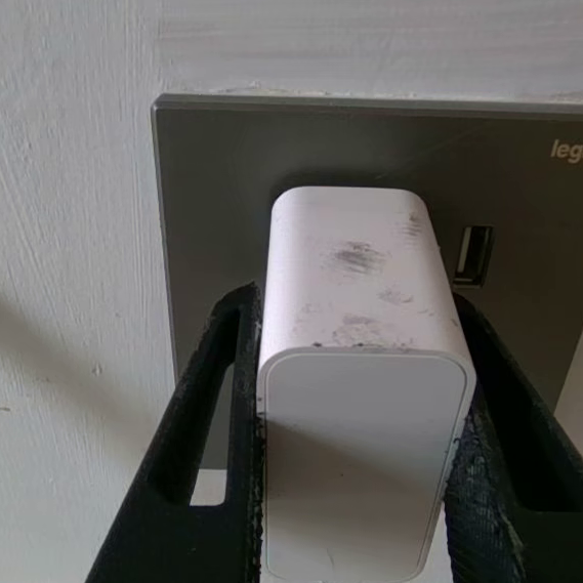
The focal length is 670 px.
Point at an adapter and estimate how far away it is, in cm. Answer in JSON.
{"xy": [362, 367], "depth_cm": 9.2}
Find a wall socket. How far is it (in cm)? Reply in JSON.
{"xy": [552, 225], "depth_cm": 12.6}
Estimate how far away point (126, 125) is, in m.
0.125
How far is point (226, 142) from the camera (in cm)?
11.8
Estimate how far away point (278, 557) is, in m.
0.117
